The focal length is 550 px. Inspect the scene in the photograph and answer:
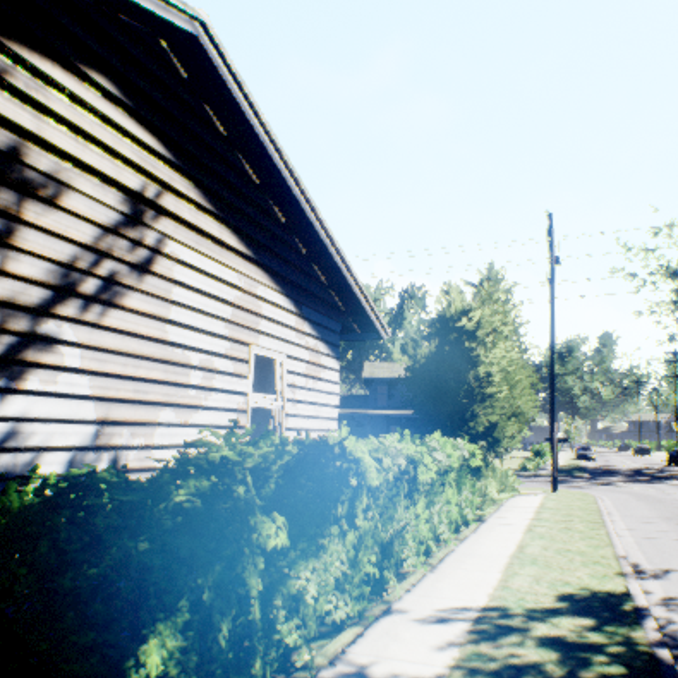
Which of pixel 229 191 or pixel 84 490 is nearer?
pixel 84 490

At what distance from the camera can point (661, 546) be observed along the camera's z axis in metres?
11.1

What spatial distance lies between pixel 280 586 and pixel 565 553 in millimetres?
7255

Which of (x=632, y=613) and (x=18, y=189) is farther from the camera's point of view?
(x=632, y=613)

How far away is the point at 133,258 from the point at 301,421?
4073 millimetres

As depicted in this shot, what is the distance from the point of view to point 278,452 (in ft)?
16.2

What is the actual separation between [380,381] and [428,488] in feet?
143

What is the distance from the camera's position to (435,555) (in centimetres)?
995

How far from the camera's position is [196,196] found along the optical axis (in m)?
7.02

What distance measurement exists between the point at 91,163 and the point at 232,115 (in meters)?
2.33

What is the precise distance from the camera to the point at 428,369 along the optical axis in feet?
46.9

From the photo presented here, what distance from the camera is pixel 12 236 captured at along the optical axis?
4.82 metres

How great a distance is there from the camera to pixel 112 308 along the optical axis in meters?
5.68

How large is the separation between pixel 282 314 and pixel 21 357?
14.3 feet

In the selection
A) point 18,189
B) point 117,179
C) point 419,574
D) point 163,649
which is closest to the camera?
point 163,649

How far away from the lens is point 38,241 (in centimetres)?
503

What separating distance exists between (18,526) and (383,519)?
531 cm

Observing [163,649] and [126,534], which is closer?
[126,534]

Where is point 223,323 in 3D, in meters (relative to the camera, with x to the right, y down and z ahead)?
(-1.44, -0.16, 7.33)

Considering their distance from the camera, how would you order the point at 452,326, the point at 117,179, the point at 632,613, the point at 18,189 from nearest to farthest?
the point at 18,189 → the point at 117,179 → the point at 632,613 → the point at 452,326

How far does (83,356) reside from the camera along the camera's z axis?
5317mm

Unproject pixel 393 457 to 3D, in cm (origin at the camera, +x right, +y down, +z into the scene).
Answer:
(81, 171, 764)

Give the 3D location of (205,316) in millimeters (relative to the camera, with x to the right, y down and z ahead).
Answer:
(-1596, -230, 6990)
